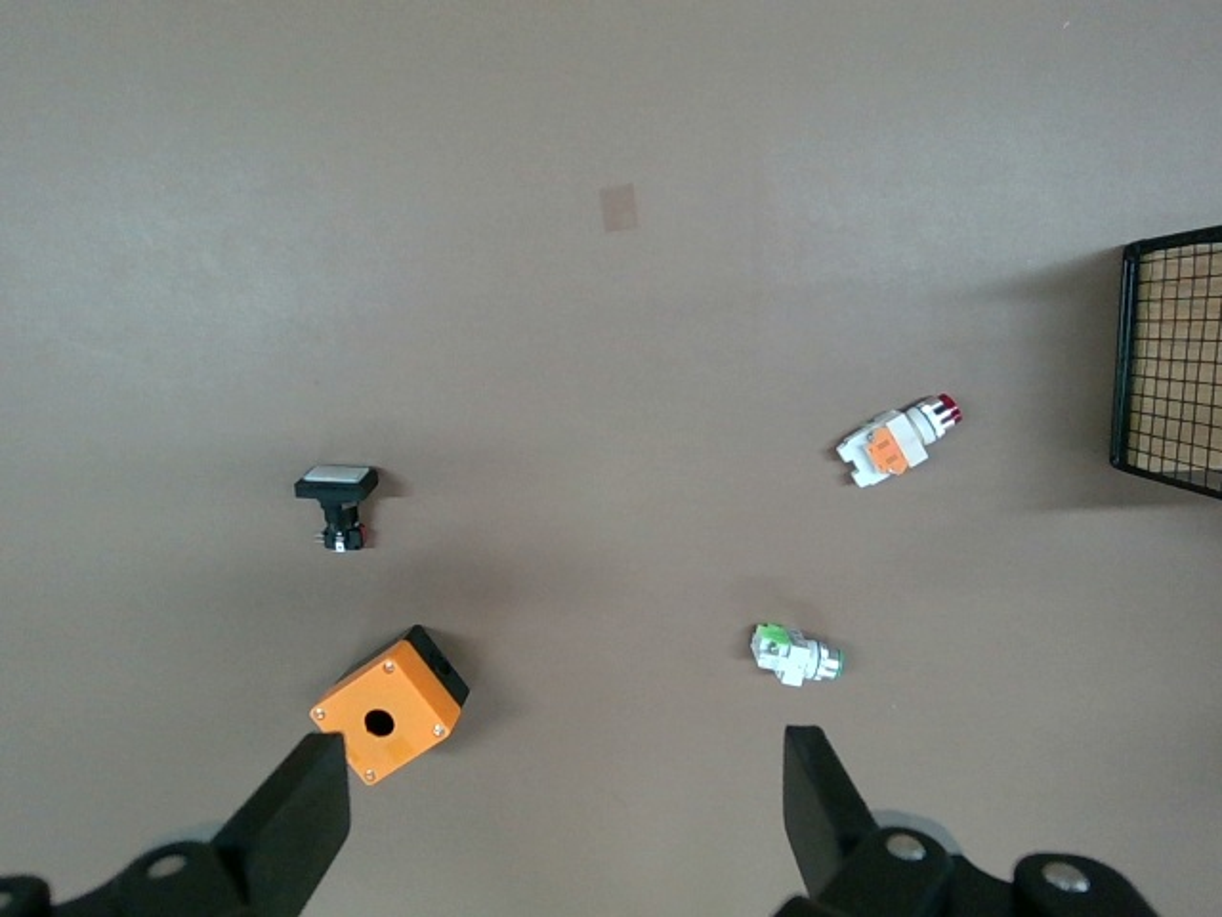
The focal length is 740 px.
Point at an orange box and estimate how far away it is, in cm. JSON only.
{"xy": [396, 705], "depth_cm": 51.4}
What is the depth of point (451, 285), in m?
0.525
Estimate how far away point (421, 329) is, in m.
0.531
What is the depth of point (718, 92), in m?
0.493
